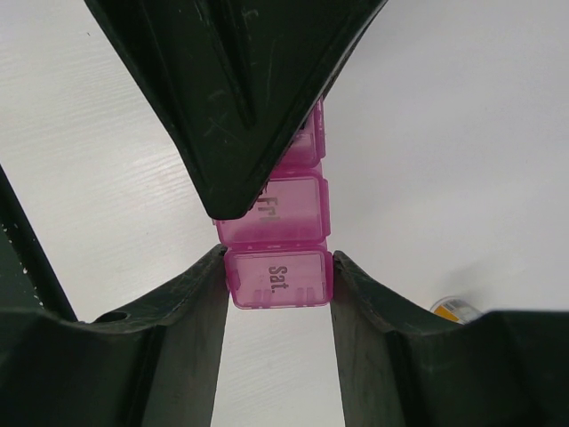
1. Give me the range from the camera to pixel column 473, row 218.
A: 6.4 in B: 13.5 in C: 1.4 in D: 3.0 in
B: 13.5 in
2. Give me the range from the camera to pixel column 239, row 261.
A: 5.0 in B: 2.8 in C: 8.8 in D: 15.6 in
A: 5.0 in
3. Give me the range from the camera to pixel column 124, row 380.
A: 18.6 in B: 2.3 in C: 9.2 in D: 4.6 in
B: 2.3 in
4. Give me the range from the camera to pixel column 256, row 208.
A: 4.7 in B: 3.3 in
A: 4.7 in
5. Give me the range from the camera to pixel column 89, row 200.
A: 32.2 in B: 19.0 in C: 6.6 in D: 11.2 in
D: 11.2 in
